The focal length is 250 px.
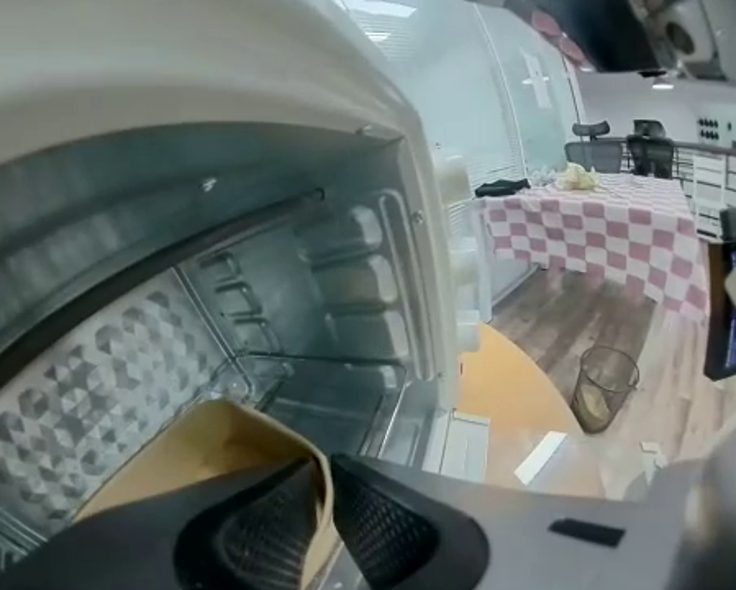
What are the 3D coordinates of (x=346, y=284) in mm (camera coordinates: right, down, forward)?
(-14, -7, 171)

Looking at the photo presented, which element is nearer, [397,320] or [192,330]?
[397,320]

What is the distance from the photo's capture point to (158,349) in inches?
7.25

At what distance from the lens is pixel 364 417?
22.5 centimetres

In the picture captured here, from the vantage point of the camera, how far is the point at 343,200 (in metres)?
0.142

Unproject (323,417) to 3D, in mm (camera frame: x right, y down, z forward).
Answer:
(-44, 130, 239)

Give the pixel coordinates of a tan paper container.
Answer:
(199, 458)

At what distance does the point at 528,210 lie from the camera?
42.44 inches

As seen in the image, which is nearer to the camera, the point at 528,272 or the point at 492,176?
the point at 492,176

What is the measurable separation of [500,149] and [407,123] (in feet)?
5.771

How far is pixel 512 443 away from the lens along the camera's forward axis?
192mm

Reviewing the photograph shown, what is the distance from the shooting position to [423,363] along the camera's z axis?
185mm

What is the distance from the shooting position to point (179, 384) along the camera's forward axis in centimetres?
20.1

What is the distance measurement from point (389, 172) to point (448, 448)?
0.652 ft

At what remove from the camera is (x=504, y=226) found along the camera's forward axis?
1.251 m

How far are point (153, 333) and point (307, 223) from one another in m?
0.188

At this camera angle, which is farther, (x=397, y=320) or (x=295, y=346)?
(x=295, y=346)

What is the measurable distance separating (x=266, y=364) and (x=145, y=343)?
13.5 centimetres
